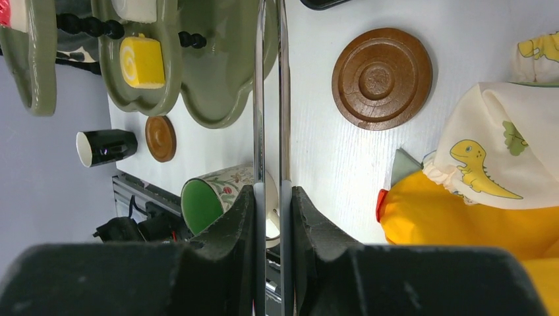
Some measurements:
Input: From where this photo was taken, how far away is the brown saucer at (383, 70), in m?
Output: around 0.309 m
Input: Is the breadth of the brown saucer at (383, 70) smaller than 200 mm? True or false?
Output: true
